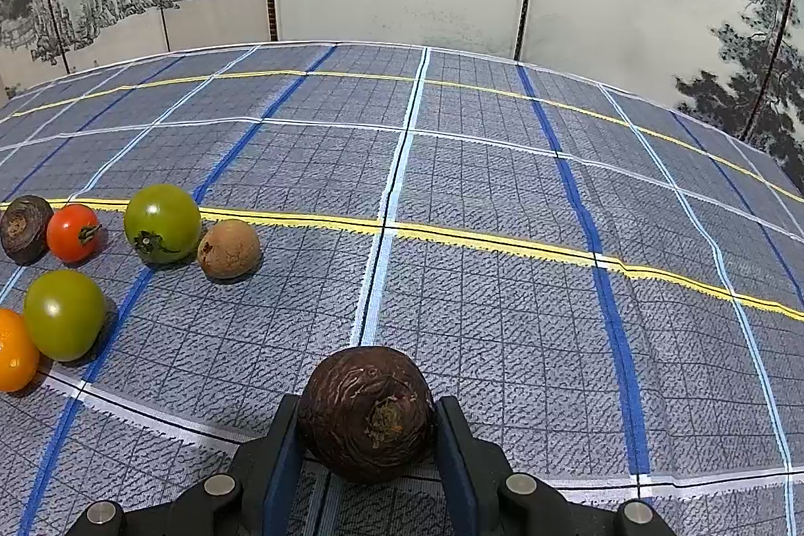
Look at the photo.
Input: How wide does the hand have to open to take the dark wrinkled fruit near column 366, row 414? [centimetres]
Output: Best guess: 3.8 centimetres.
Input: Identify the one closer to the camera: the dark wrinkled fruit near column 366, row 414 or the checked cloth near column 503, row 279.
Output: The dark wrinkled fruit, by the look of it.
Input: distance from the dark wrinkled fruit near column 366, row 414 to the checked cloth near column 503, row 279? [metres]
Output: About 0.095 metres apart.
